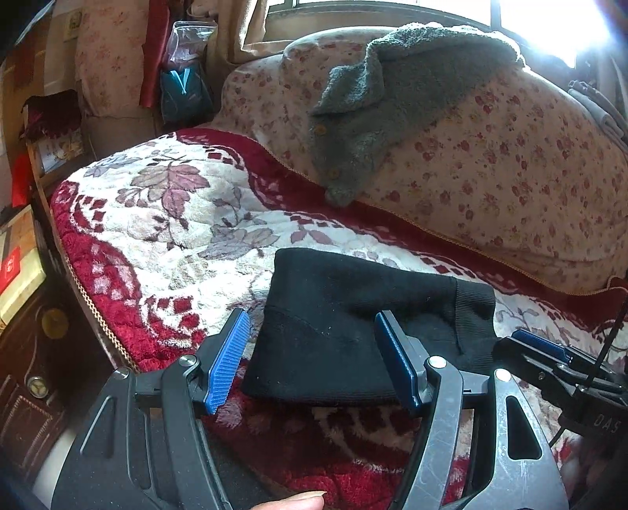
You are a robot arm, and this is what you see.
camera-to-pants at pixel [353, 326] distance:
7.6 inches.
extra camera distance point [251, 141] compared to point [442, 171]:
3.9 inches.
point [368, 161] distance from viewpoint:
18.3 inches.
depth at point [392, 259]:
14.3 inches.
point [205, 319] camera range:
9.7 inches.
